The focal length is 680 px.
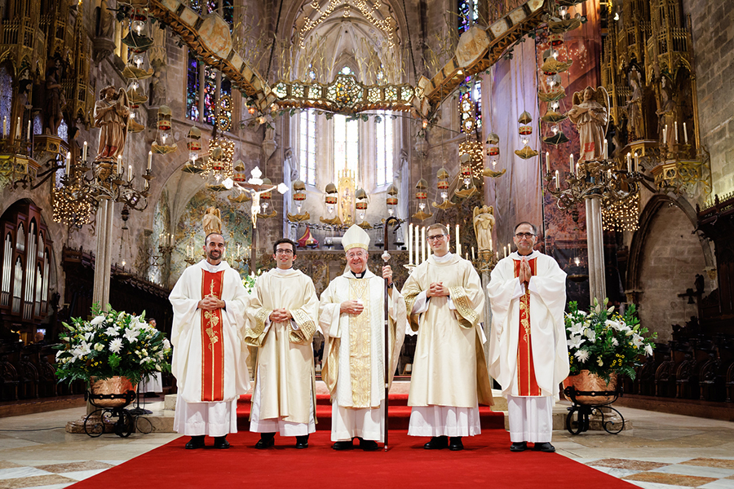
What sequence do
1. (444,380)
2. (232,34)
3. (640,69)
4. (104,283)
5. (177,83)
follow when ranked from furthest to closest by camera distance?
(177,83)
(640,69)
(232,34)
(104,283)
(444,380)

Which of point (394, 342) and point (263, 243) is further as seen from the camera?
point (263, 243)

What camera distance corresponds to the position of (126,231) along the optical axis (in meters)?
17.1

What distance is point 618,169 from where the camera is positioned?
38.4 ft

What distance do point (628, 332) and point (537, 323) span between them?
1.39 m

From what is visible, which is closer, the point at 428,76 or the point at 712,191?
the point at 712,191

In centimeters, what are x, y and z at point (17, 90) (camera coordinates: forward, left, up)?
(1177, 606, 267)

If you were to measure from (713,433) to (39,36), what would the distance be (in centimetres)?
1201

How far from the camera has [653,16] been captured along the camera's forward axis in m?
12.2

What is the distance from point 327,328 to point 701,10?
9.56 metres

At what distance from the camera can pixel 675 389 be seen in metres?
10.2

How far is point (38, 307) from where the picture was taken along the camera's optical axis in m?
12.8

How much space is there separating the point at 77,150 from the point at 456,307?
10.8 meters

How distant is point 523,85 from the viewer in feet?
51.7

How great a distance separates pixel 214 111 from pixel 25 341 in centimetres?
1083

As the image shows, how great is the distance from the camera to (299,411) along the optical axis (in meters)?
5.54

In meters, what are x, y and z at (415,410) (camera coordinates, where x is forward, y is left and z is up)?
(5.51, -0.39, -1.35)

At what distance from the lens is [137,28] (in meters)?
8.09

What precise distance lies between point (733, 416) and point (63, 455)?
7.20 m

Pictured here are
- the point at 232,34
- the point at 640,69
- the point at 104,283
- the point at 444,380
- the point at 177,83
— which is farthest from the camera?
the point at 177,83

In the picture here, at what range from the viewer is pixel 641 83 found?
12.7 meters

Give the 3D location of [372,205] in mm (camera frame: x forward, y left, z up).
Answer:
(25969, -203, 1482)

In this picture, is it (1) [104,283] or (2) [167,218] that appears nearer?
(1) [104,283]
